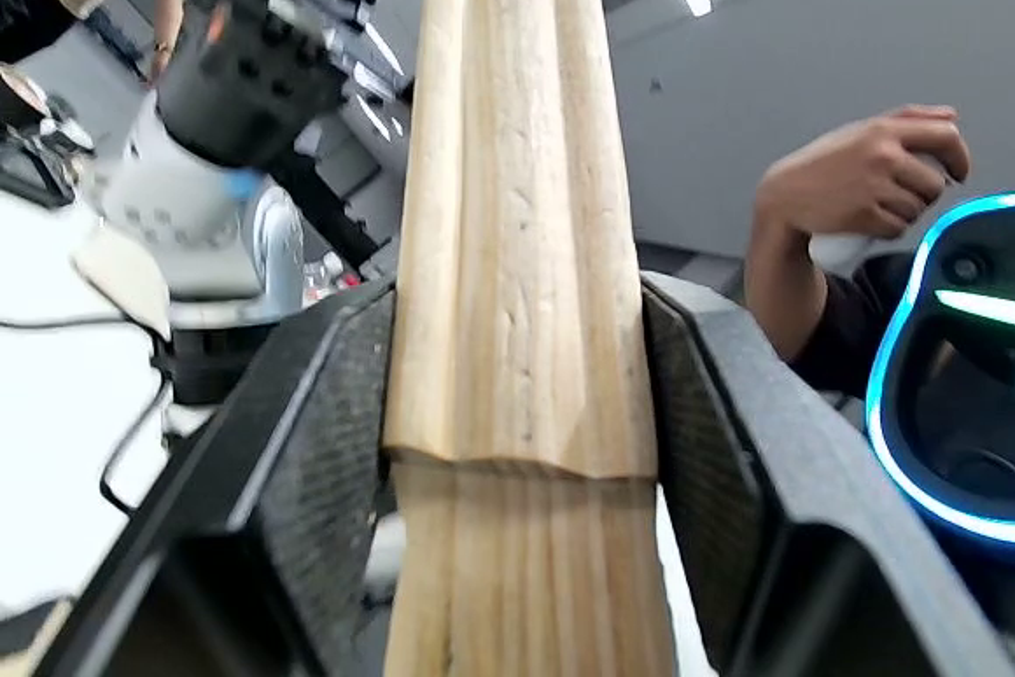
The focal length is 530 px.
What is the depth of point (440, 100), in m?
0.104
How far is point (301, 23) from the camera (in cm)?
19.5
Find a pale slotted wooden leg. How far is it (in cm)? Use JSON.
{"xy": [518, 422], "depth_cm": 7.6}
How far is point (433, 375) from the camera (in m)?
0.080
